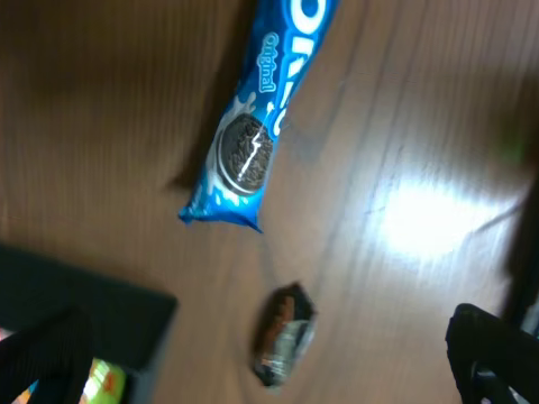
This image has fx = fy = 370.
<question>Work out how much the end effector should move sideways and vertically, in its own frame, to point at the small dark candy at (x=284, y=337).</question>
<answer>1.0 centimeters right, 12.7 centimeters down</answer>
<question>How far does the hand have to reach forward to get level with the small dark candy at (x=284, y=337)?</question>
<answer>12.6 centimeters</answer>
